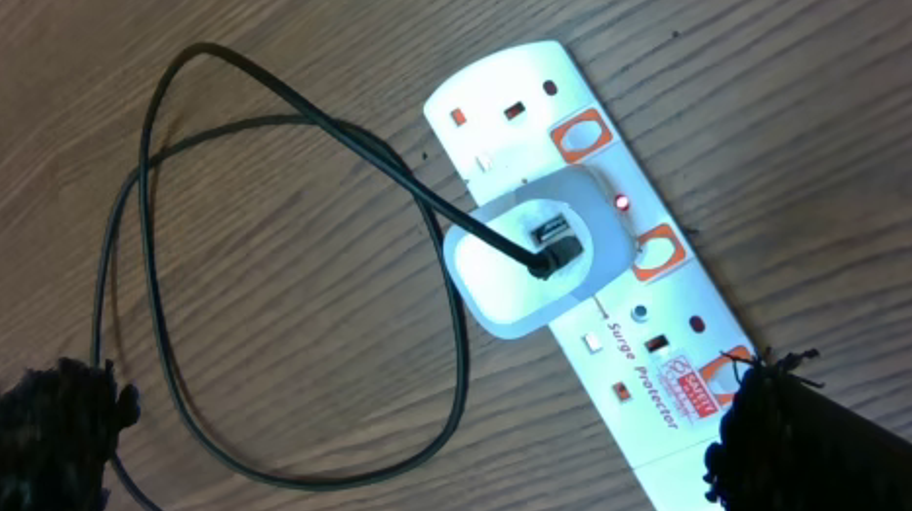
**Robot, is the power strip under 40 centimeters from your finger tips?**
Yep.

